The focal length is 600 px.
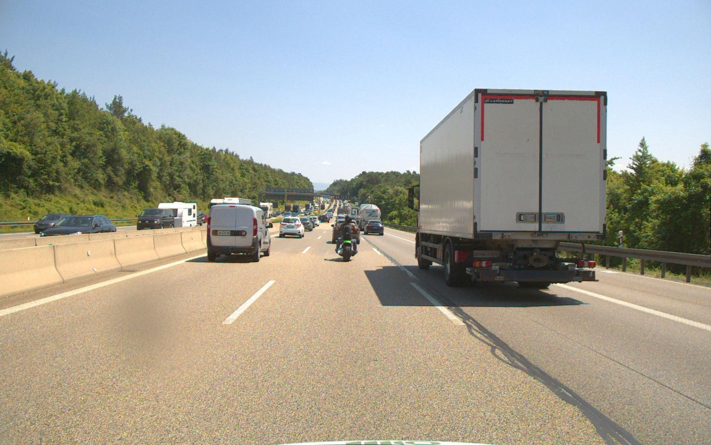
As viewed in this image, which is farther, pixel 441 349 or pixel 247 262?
pixel 247 262

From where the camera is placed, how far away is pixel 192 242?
25.1 m

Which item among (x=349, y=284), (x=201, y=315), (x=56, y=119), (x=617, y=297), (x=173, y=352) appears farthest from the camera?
(x=56, y=119)

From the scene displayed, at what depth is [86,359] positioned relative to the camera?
6.45 metres

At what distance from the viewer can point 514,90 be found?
1102 centimetres

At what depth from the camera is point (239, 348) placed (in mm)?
7038

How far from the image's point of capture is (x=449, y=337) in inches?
305

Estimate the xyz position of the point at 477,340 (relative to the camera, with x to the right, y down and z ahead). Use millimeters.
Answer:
(1480, 1482, 7629)

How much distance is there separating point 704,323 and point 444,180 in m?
7.01

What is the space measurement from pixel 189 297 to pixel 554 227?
694 centimetres

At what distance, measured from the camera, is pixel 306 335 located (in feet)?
25.6

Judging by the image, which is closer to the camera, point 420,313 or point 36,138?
point 420,313

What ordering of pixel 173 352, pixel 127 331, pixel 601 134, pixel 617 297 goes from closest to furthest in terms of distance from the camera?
pixel 173 352 < pixel 127 331 < pixel 601 134 < pixel 617 297

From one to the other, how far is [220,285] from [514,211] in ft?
21.5

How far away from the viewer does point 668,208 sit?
25.8 m

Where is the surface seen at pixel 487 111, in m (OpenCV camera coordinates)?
(2.31, -1.87, 10.95)

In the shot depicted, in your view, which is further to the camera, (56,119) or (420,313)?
(56,119)

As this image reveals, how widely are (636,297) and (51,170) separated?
68.7 metres

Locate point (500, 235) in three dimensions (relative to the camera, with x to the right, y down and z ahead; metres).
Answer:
(2.56, 0.29, 10.96)

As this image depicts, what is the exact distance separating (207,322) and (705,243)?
2657cm

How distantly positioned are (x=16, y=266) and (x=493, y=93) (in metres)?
9.54

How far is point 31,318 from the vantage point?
28.6 ft

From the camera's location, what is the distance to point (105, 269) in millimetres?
15392
